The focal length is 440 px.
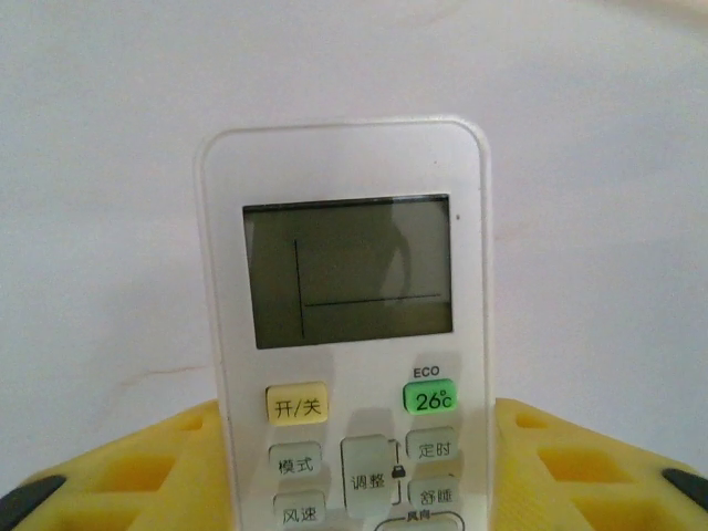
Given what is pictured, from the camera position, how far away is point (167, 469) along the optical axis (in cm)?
7.1

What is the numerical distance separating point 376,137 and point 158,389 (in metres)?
0.20

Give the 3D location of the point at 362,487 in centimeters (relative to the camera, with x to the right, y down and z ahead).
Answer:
(0.2, 4.4, 8.6)

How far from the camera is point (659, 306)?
1.416 feet

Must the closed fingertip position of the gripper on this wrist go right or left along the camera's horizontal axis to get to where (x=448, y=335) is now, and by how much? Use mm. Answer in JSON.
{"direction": "right", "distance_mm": 17}

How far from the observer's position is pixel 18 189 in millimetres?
205

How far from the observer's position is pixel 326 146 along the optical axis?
7.8 centimetres

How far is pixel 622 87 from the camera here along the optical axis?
0.43 m

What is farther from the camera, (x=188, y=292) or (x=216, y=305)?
(x=188, y=292)

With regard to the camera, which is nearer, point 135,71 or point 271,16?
point 135,71

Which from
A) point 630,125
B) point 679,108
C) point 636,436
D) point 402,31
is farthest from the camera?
point 679,108

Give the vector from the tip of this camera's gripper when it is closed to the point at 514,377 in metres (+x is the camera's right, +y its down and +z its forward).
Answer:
(0.124, 0.053, 0.245)

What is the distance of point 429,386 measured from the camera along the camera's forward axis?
0.278 feet

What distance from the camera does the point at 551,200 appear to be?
0.37 metres

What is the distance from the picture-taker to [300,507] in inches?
3.33

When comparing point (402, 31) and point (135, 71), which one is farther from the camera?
point (402, 31)

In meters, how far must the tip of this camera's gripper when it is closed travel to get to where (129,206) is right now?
0.19

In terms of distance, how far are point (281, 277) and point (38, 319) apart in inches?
7.35

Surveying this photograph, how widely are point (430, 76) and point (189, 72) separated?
17.1cm

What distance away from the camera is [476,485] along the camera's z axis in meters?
0.09

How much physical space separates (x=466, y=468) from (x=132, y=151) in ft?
0.73

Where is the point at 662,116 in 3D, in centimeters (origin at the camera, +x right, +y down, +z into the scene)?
(32.6, -15.7, 45.6)

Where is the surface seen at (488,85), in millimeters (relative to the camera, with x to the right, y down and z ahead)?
(107, -143, 346)

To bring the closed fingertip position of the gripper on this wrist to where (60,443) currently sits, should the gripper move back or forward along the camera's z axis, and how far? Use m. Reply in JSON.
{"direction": "forward", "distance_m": 0.113}

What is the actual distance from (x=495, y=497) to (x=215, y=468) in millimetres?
49

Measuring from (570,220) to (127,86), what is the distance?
0.35m

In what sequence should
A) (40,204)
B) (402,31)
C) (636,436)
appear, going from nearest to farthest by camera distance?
(40,204)
(402,31)
(636,436)
